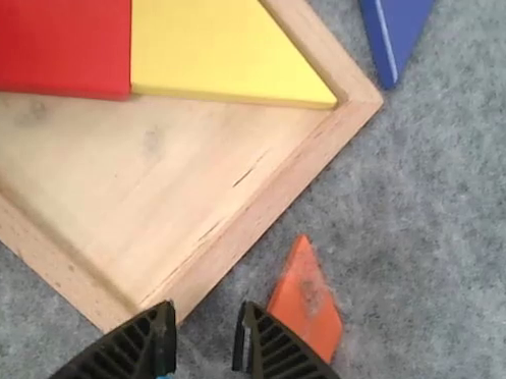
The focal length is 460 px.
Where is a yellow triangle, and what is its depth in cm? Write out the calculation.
Pixel: (213, 50)
Edge pixels: (131, 41), (302, 55)
Size in pixels = √((302 - 131)² + (55 - 41)²) = 172 px
True size ≈ 5.6 cm
Distance from the camera = focal length × true size / size in pixels = 460 × 5.6 / 172 = 15.0 cm
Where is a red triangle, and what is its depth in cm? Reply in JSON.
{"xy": [39, 46], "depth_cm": 13.4}
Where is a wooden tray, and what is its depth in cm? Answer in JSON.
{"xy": [131, 201], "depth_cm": 14.8}
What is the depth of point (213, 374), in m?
0.16
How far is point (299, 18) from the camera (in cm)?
15.2
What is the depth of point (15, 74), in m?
0.13
